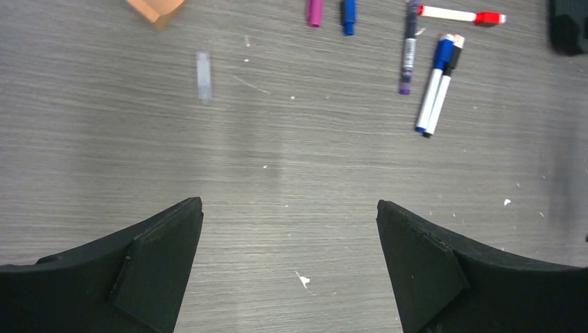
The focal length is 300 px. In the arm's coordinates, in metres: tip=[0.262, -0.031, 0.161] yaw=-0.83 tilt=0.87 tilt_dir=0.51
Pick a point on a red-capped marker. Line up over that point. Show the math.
Red-capped marker: at (487, 19)
Where the gripper would land: (250, 182)
Offset right in the picture: about 0.260 m
Offset up in the picture: about 0.181 m
Picture right, in the arm's axes = (cos(yaw), sin(yaw)) = (cos(-0.83), sin(-0.83)) = (0.675, -0.738)
Picture up, in the arm's axes = (-sin(yaw), cos(yaw)) = (0.738, 0.675)
Move = offset right * picture right + offset up * picture up = 0.260 * (0.675, -0.738) + 0.181 * (0.738, 0.675) = (0.309, -0.070) m
New position = tip + move = (0.262, -0.031) + (0.309, -0.070) = (0.571, -0.101) m
Distance to move = sqrt(0.309^2 + (-0.070)^2) = 0.317 m
Lined up already (within 0.02 m)? 0.317 >= 0.02, so no
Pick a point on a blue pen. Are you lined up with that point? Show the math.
Blue pen: at (444, 51)
Where the gripper would land: (250, 182)
Offset right in the picture: about 0.206 m
Offset up in the picture: about 0.139 m
Picture right, in the arm's axes = (cos(yaw), sin(yaw)) = (cos(-0.83), sin(-0.83)) = (0.675, -0.738)
Picture up, in the arm's axes = (-sin(yaw), cos(yaw)) = (0.738, 0.675)
Move = offset right * picture right + offset up * picture up = 0.206 * (0.675, -0.738) + 0.139 * (0.738, 0.675) = (0.242, -0.058) m
New position = tip + move = (0.262, -0.031) + (0.242, -0.058) = (0.504, -0.089) m
Distance to move = sqrt(0.242^2 + (-0.058)^2) = 0.249 m
Lined up (within 0.02 m)? 0.249 >= 0.02, so no
